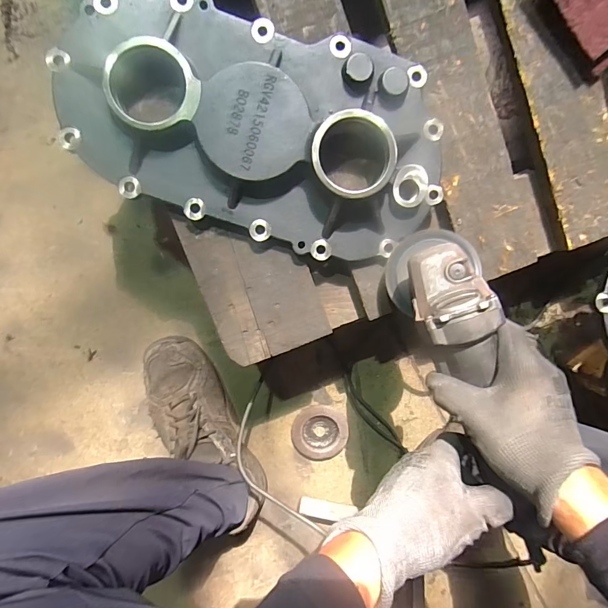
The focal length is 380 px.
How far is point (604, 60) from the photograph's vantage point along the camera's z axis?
1.359ft

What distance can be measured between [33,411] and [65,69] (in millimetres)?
467

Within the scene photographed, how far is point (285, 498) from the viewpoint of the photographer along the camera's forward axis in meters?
0.607

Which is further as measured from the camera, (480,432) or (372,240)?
(372,240)

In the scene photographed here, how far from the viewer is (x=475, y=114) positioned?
42.8 centimetres

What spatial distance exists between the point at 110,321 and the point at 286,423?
0.306 m

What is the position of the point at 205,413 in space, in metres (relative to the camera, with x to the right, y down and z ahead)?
(-0.134, 0.150, 0.519)

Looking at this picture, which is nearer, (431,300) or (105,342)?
(431,300)

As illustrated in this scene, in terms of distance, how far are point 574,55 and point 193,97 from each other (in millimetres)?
416

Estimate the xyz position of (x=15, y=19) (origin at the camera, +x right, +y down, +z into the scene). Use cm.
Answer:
(-37.8, -37.3, 50.9)

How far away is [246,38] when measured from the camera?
0.390 meters

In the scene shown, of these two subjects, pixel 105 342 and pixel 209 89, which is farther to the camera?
pixel 105 342

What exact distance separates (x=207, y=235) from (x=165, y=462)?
0.829 feet

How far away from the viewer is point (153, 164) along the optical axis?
0.402 metres

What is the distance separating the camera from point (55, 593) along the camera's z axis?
8.51 inches

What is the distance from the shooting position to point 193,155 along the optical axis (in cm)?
40.0

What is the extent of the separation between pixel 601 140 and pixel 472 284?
276 millimetres

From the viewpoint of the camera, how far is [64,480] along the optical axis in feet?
1.040

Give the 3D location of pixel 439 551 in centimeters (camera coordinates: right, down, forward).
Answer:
(9.5, 17.3, 26.4)

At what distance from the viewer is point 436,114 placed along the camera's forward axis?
0.426m

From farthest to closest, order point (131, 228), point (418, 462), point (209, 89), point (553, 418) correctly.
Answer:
point (131, 228), point (209, 89), point (418, 462), point (553, 418)

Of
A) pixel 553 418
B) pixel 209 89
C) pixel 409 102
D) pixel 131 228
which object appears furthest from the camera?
pixel 131 228

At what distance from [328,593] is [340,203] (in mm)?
328
